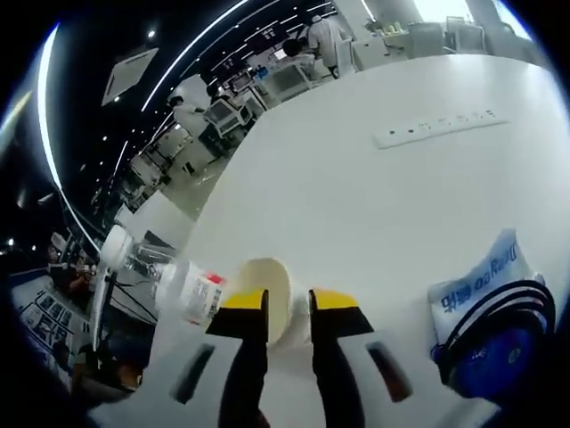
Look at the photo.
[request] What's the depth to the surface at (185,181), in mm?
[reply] About 4161mm from the camera.
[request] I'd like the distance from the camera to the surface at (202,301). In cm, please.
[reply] I'd say 12.6cm.
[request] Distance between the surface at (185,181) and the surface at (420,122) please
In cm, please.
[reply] Roughly 485.0cm.
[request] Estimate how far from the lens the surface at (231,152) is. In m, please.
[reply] Roughly 3.213m from the viewpoint.
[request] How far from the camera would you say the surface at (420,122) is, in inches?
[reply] It's 9.4in away.
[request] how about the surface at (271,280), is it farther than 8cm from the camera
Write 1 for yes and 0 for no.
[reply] 1
